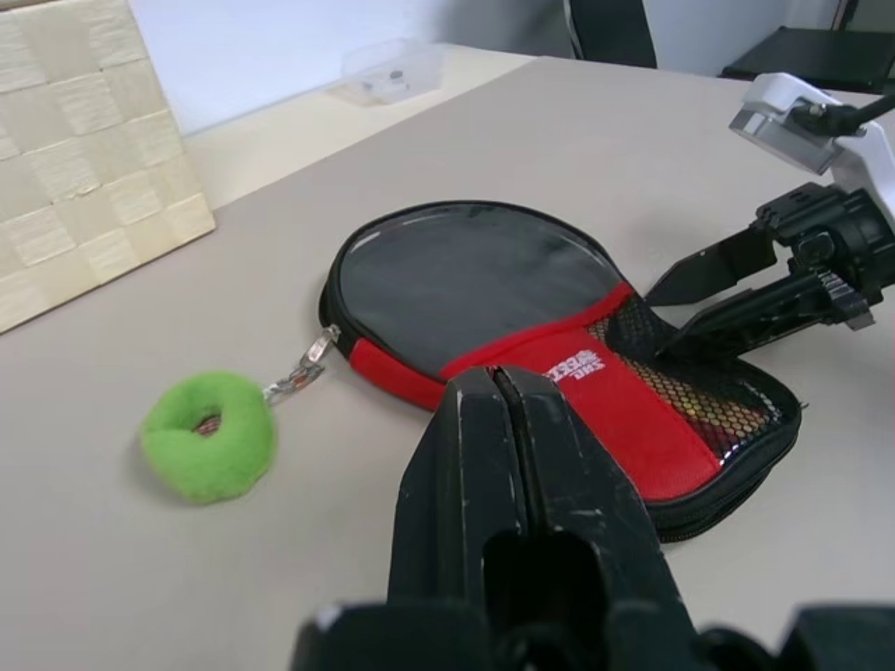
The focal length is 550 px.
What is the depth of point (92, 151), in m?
0.374
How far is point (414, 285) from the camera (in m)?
0.321
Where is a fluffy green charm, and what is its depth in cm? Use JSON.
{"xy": [210, 460], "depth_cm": 24.1}
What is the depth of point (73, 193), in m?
0.372
